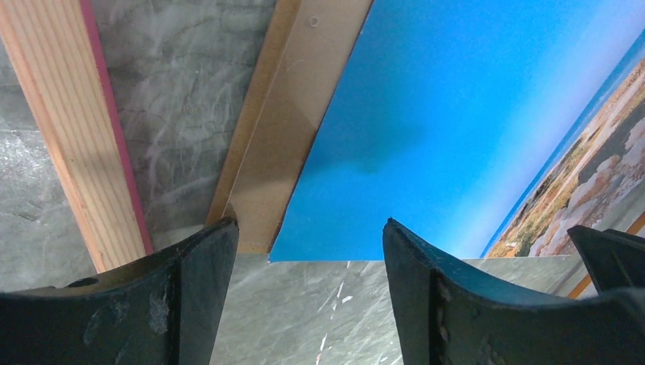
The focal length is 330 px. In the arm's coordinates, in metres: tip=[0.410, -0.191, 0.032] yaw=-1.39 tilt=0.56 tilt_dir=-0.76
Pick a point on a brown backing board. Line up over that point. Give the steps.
Brown backing board: at (328, 24)
Spot straight below the gripper: (294, 204)
Error right in the image ≈ 0.015 m
Error up in the image ≈ 0.080 m
Image right, in the arm's axes = (cos(yaw), sin(yaw)) = (cos(-1.39), sin(-1.39)) = (0.180, -0.984)
Image up, in the arm's axes = (-sin(yaw), cos(yaw)) = (0.984, 0.180)
Move = error right · image right + error up · image up = 0.015 · (0.180, -0.984) + 0.080 · (0.984, 0.180) = (0.081, 0.000) m
New position = tip + move = (0.410, -0.191) + (0.081, 0.000) = (0.491, -0.191) m
Length of the move = √(0.081² + 0.000²) = 0.081 m
Lined up before the move (within 0.02 m)? 0.081 ≥ 0.02, so no
